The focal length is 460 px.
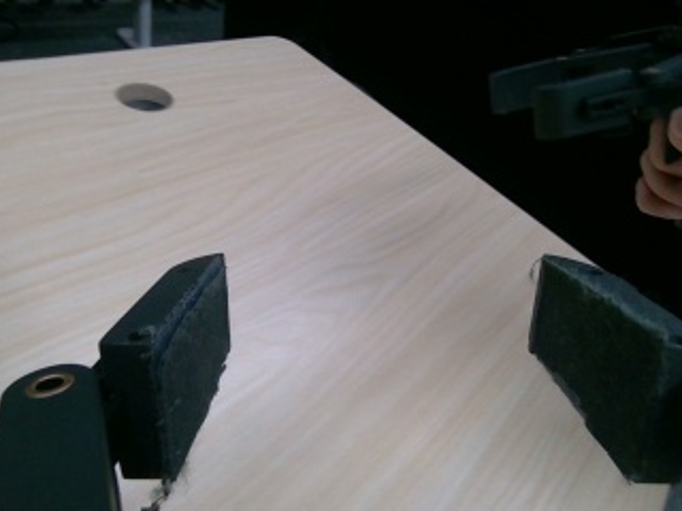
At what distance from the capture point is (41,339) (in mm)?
249

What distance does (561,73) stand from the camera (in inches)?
10.35

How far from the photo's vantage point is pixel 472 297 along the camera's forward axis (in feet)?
1.23

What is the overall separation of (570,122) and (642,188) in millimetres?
100

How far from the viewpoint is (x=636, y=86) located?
0.20 meters

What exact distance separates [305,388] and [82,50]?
184.0 cm

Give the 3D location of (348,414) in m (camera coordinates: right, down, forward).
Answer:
(0.004, 0.094, 0.273)

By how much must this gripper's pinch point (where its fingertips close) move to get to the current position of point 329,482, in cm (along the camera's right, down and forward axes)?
(-1.6, 11.3, 13.0)

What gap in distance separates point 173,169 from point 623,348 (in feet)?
1.18

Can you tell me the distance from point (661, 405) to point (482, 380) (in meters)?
0.27

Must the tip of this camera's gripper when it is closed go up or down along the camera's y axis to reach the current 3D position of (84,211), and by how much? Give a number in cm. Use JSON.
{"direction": "up", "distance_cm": 3.7}

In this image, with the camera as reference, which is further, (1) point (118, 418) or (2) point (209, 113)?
(2) point (209, 113)

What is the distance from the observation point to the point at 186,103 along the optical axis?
44.4 centimetres

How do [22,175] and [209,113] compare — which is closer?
[22,175]

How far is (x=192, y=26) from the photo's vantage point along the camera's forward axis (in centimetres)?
204.2

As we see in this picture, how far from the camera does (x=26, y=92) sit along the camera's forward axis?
383 mm

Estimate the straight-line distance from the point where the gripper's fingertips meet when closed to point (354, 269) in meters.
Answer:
0.24

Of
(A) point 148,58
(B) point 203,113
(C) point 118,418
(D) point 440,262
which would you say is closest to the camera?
(C) point 118,418

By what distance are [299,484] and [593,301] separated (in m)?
0.20

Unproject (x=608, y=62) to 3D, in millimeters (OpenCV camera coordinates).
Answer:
(145, -105, 249)

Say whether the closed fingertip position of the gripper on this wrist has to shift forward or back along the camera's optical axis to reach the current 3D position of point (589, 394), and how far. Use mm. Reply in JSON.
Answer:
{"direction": "back", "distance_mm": 30}

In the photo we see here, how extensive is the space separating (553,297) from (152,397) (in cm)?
7.5

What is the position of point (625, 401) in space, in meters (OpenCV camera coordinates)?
(0.046, 0.024, 0.074)

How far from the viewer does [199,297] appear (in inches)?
3.21

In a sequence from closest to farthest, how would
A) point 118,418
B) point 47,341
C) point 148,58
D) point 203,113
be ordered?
point 118,418 → point 47,341 → point 203,113 → point 148,58

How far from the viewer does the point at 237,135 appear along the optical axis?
17.03 inches

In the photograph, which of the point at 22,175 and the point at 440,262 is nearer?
the point at 22,175
